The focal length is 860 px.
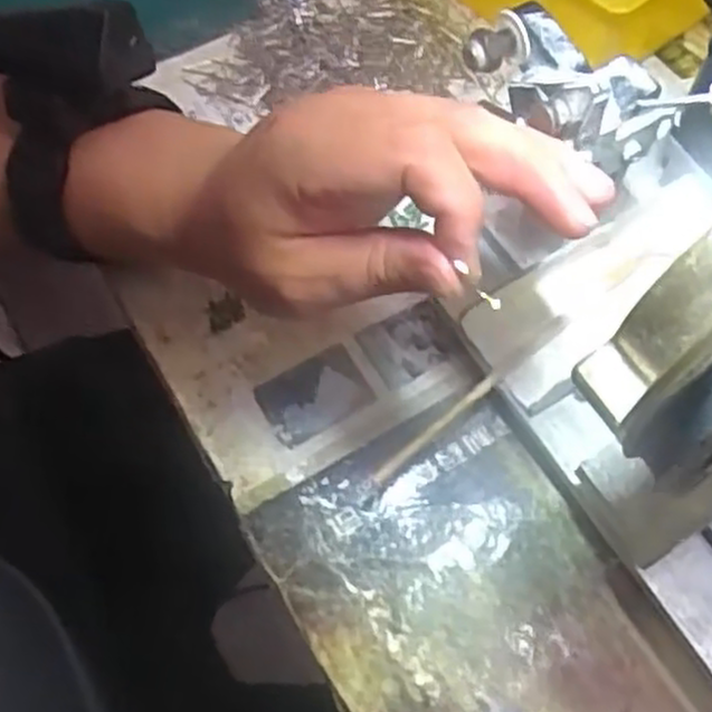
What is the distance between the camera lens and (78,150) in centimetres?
33.8

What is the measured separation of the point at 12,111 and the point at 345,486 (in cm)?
19.7

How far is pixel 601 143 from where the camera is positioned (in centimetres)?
28.9

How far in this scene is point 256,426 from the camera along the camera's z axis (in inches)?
14.58

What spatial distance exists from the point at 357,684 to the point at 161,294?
185 mm

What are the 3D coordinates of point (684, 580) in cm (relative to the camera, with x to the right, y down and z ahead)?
(12.3, 8.4, 31.9)

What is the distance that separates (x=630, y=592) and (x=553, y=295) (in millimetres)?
132

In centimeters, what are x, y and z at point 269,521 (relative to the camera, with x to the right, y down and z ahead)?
(-3.4, 6.6, 35.1)

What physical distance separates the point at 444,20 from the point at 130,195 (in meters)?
0.223

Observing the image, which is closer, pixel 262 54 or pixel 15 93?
pixel 15 93

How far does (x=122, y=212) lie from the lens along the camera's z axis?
1.082ft

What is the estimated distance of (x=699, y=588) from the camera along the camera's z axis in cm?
31.8

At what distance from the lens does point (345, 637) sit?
333mm

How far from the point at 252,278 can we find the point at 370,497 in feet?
0.364

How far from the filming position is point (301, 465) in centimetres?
36.3

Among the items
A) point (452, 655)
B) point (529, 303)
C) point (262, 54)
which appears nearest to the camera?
point (452, 655)

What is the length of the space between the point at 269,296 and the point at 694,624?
19.5 cm

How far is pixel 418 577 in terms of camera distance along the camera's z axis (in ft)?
1.118

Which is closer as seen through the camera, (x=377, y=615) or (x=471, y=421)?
(x=377, y=615)

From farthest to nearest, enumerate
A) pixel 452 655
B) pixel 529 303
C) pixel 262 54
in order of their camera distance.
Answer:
1. pixel 262 54
2. pixel 529 303
3. pixel 452 655

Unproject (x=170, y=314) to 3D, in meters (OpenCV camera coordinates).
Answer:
(-0.082, -0.019, 0.391)

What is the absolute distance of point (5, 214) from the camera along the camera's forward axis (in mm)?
372

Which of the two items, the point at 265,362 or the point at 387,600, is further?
the point at 265,362
